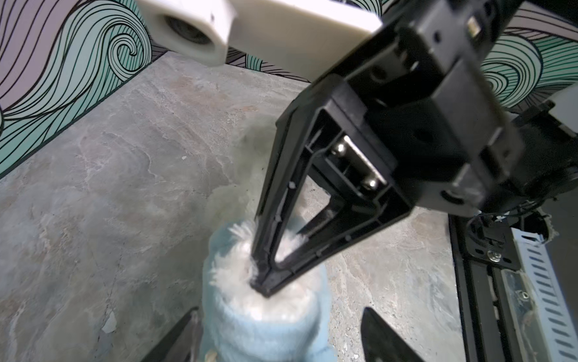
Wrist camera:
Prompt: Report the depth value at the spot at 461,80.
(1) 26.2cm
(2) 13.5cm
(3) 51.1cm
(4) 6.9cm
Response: 4

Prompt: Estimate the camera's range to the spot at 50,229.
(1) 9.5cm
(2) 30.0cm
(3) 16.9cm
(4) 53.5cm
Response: 2

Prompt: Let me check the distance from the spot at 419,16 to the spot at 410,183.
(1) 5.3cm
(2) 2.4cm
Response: 1

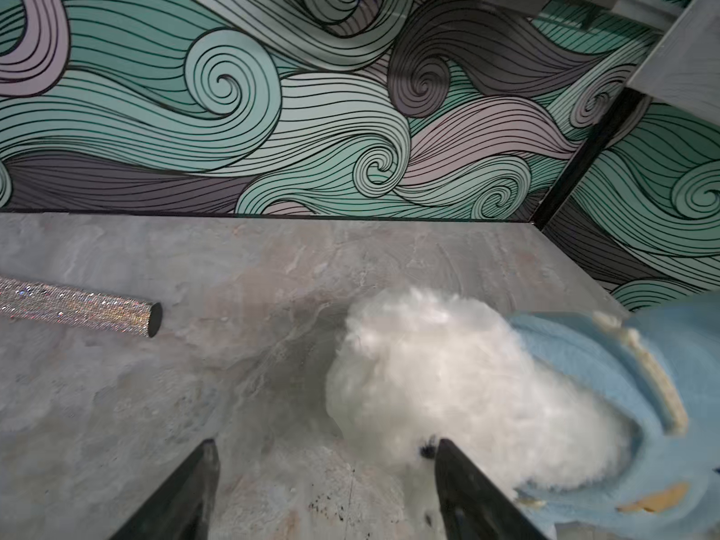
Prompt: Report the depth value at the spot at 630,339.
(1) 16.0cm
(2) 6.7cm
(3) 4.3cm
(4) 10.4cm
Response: 1

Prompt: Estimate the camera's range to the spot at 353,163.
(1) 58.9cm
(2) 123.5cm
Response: 1

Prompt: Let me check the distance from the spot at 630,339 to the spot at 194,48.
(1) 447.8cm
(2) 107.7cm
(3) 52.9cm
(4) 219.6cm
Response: 3

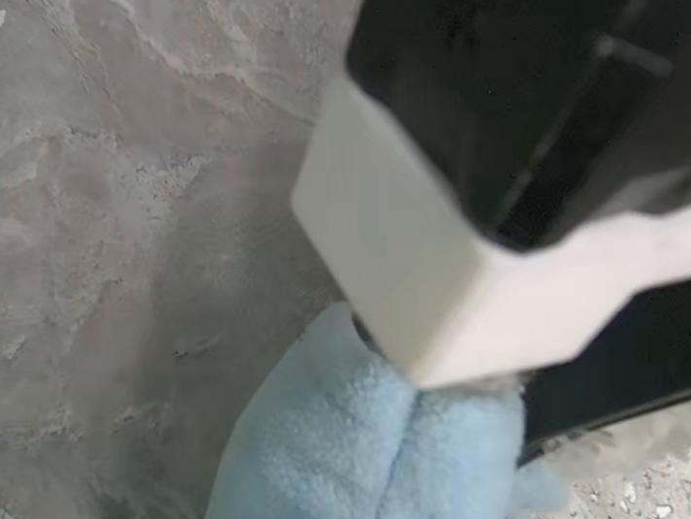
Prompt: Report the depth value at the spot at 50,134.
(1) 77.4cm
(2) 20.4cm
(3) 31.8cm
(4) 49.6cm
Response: 3

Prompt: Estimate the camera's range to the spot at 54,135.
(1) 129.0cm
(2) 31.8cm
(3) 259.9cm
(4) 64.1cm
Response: 2

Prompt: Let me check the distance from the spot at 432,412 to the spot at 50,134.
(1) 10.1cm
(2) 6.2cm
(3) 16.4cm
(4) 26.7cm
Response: 4

